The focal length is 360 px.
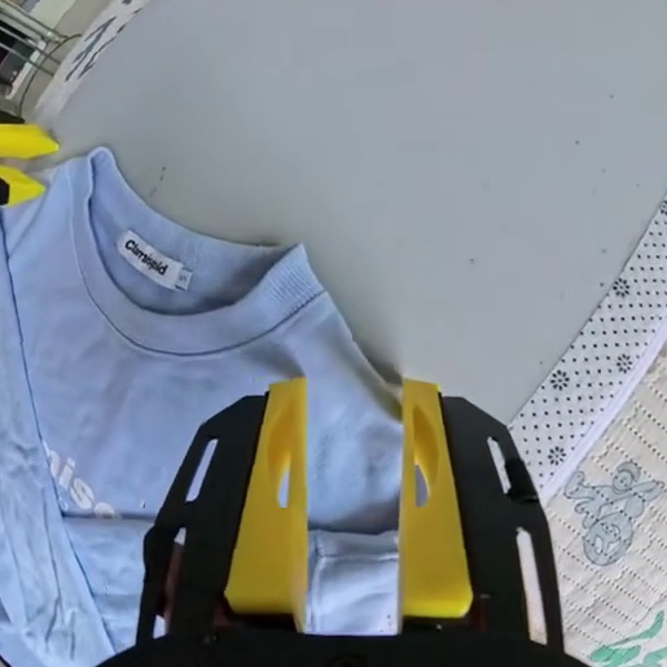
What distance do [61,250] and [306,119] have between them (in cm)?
21.9

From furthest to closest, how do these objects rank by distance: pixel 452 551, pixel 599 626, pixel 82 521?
pixel 82 521
pixel 599 626
pixel 452 551

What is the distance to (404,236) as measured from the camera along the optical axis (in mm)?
195

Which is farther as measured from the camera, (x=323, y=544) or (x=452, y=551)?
(x=323, y=544)

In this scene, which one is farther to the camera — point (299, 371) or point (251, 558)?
point (299, 371)

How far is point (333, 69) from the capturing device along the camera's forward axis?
20.9 cm

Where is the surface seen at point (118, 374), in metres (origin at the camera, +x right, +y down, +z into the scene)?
(-0.154, 0.025, 0.234)

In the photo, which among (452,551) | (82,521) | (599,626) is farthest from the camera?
(82,521)

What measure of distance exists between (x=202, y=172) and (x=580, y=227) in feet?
0.770

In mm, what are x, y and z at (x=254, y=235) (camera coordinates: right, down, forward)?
(-47, -59, 213)

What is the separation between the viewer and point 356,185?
20.1cm

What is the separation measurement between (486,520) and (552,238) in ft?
0.566

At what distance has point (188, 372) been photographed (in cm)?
22.0

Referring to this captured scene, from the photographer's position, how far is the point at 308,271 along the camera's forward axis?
20.1 cm

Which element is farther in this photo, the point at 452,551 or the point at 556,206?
the point at 556,206

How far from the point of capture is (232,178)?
0.722ft

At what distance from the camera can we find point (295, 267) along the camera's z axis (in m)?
0.204

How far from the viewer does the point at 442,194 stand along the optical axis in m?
0.192

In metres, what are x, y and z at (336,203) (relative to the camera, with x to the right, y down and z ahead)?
(0.001, -0.074, 0.204)

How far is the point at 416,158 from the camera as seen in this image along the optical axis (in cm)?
19.5

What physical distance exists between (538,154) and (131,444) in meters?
0.323

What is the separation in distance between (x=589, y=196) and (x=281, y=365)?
20.7cm

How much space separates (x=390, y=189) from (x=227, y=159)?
108 millimetres
